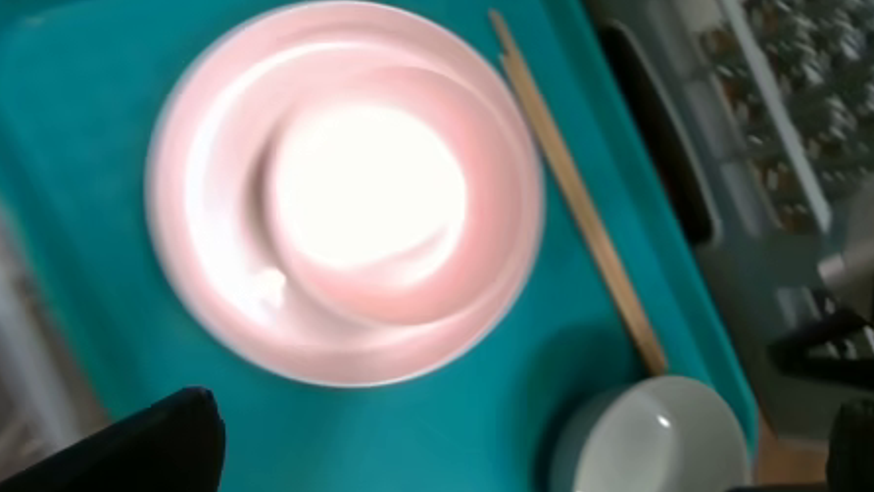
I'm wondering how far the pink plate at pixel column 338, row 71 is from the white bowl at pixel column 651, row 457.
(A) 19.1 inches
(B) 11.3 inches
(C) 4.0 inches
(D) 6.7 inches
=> B
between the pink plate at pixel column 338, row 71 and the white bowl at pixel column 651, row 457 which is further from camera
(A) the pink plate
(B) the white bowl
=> B
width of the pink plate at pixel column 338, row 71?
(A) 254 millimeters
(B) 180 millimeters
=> B
